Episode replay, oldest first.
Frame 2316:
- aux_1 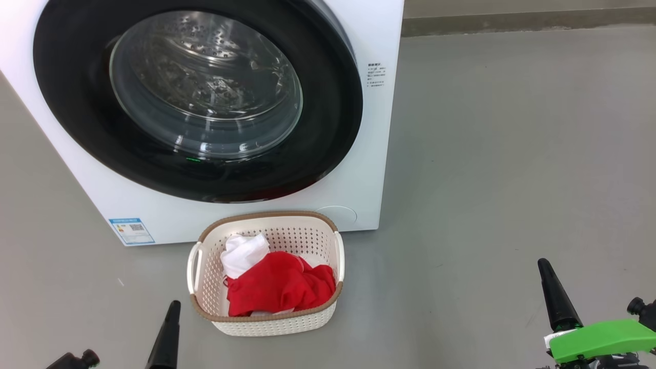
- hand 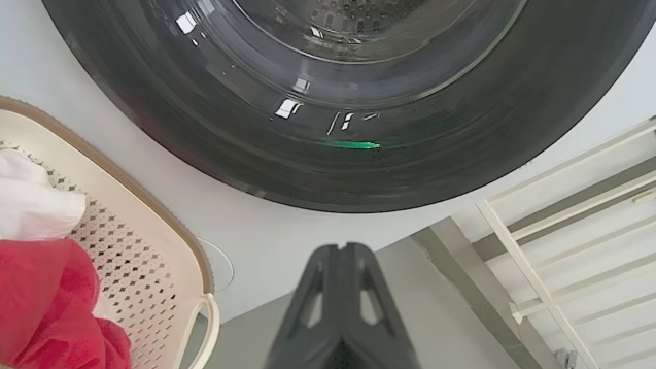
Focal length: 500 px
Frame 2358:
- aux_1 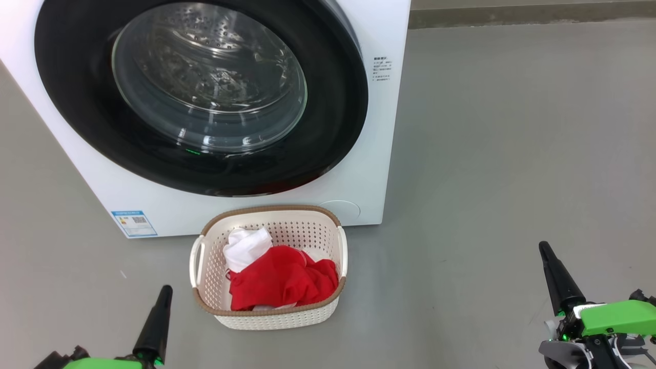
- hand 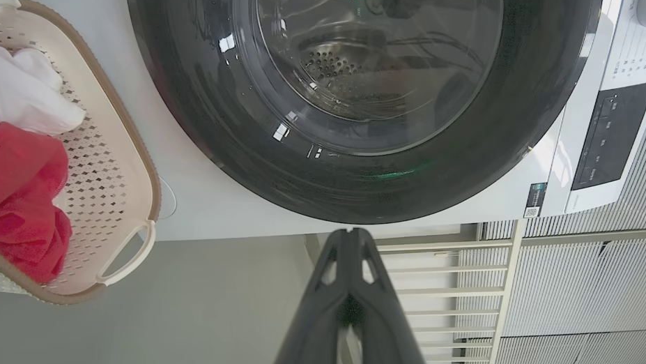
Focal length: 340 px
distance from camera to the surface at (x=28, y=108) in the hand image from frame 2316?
48.6 centimeters

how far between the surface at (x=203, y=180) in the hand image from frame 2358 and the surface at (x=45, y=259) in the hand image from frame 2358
20.2 centimeters

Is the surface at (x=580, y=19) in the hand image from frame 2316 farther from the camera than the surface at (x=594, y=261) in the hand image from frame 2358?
nope

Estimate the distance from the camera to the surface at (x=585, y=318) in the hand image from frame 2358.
201.1 centimeters

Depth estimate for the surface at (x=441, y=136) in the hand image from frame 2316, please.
48.5 centimeters

